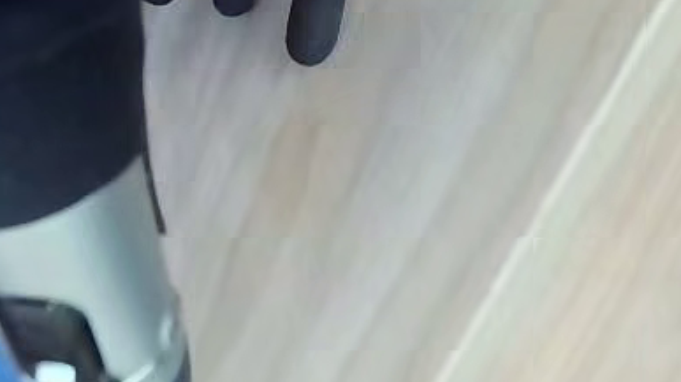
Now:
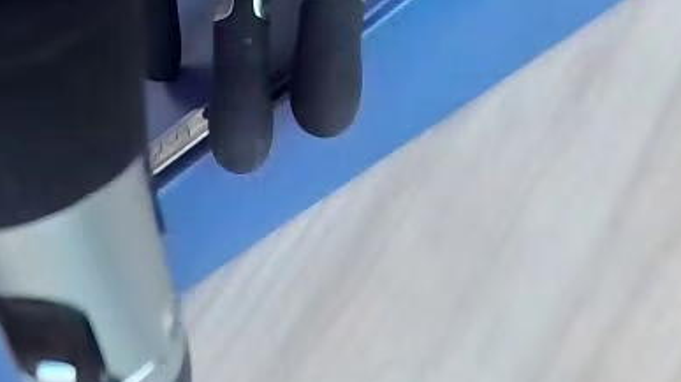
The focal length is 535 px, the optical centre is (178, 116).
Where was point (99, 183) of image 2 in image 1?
on the gripper
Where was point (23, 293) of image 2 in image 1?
on the gripper
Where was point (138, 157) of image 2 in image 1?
on the gripper
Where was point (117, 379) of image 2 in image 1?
on the gripper
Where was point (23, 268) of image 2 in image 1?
on the gripper
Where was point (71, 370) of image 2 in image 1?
on the gripper
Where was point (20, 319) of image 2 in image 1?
on the gripper
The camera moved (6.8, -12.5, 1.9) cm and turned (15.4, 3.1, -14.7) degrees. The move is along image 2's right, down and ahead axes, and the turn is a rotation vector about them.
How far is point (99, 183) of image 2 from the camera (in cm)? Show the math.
Match in image 1: it moves with the camera, so can't triangulate
Depth by eye ≈ 5.9 cm
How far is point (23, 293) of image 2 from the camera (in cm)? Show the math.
Match in image 1: it moves with the camera, so can't triangulate
Depth by eye ≈ 6.2 cm
